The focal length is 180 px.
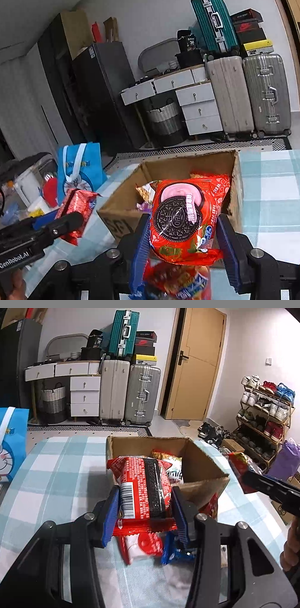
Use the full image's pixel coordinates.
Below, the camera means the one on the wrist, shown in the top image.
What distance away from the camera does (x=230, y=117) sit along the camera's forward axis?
5.419 ft

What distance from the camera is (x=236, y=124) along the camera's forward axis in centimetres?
165.1

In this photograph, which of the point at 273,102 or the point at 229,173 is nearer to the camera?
the point at 229,173

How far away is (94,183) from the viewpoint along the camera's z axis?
2.316 ft

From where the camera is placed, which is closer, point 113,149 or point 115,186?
point 115,186

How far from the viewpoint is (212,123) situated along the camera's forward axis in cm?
180.0

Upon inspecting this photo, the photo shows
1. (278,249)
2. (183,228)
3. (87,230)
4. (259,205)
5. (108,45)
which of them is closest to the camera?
(183,228)

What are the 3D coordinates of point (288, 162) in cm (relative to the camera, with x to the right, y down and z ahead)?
(34.8, 2.0, 36.5)

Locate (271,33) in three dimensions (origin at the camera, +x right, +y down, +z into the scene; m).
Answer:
(1.254, -1.411, 1.398)

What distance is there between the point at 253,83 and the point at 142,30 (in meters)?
1.645

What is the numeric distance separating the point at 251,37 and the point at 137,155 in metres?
1.869

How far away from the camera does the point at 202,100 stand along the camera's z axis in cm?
172.6

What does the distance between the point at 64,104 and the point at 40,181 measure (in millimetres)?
2292

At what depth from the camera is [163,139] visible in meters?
2.192

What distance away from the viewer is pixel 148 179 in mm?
407

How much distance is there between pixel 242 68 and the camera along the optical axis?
4.530 feet

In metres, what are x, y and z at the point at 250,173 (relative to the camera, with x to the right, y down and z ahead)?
(0.244, 0.053, 0.393)

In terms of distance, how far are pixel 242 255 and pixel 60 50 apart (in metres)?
3.280

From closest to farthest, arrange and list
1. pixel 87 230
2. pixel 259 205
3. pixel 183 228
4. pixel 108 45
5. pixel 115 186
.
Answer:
pixel 183 228, pixel 259 205, pixel 87 230, pixel 115 186, pixel 108 45

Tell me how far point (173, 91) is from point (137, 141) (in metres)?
0.811

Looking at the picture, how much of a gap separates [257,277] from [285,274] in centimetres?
1.5

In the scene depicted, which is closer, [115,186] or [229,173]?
[229,173]

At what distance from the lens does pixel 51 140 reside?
3.397m
